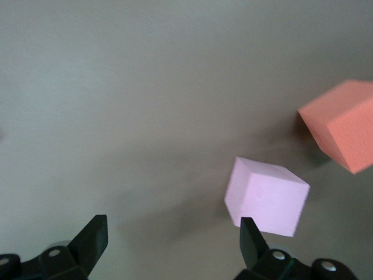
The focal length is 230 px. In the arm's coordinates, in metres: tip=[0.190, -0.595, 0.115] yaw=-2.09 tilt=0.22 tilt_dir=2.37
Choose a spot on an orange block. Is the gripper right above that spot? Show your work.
Orange block: at (344, 131)
Spot straight below the gripper: (185, 163)
Offset right in the picture ~ 0.148 m
Offset up in the picture ~ 0.056 m
Picture right, in the arm's axes = (cos(yaw), sin(yaw)) = (cos(-2.09), sin(-2.09)) = (-0.496, -0.868)
Picture up, in the arm's axes = (-sin(yaw), cos(yaw)) = (0.868, -0.496)
Move = offset right * picture right + offset up * picture up = 0.148 * (-0.496, -0.868) + 0.056 * (0.868, -0.496) = (-0.025, -0.156) m
New position = tip + move = (0.190, -0.595) + (-0.025, -0.156) = (0.165, -0.751) m
Length of the move = sqrt((-0.025)**2 + (-0.156)**2) = 0.158 m
Lined up (within 0.02 m)? 0.158 >= 0.02, so no
